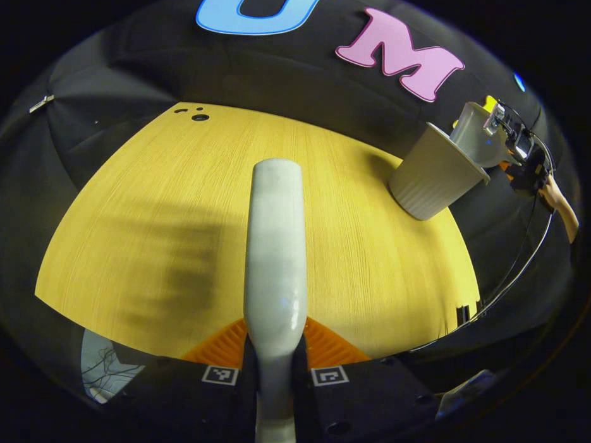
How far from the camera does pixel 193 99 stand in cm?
49.9

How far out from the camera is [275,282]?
100mm

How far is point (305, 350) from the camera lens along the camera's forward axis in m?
0.084

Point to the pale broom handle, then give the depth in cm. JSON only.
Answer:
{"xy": [275, 246], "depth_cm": 10.9}

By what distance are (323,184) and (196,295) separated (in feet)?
1.183

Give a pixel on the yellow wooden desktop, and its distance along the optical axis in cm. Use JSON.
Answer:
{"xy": [152, 203], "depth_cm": 27.5}

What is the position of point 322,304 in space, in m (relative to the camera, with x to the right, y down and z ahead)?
(0.044, 0.142, 0.280)

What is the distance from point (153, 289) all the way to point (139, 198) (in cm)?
18.2

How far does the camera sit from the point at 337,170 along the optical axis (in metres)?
0.508

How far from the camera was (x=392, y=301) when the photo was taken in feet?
1.054

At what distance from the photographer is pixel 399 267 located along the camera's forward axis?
1.252 ft

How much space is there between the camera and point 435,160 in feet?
1.269

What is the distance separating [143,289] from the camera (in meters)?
0.196

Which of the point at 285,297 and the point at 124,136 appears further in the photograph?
the point at 124,136

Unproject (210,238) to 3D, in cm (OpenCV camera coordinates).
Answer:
(-12.6, 2.9, 27.9)

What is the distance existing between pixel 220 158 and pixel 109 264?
1.041ft

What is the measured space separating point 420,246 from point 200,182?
0.537 m

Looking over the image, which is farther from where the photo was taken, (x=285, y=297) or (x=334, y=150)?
(x=334, y=150)

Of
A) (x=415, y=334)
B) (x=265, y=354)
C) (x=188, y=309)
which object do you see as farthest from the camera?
(x=415, y=334)
